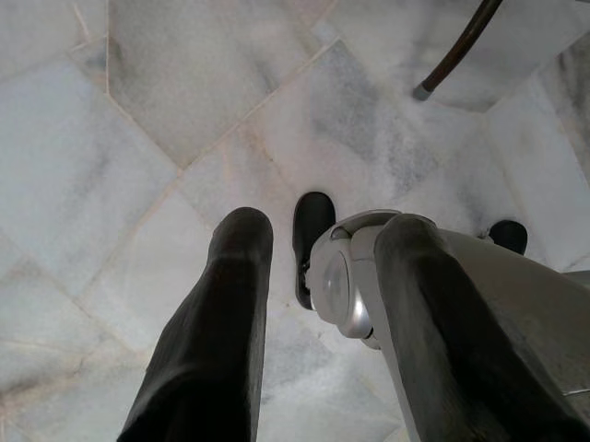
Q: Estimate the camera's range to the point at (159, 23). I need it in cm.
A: Somewhere near 58.2 cm.
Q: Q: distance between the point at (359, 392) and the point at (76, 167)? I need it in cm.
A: 61.8 cm
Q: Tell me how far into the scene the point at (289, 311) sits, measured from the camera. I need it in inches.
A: Around 25.2 in.
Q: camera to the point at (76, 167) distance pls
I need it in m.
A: It's 0.605 m away.
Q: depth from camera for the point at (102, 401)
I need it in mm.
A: I'd say 657 mm.
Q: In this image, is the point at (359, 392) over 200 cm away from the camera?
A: no
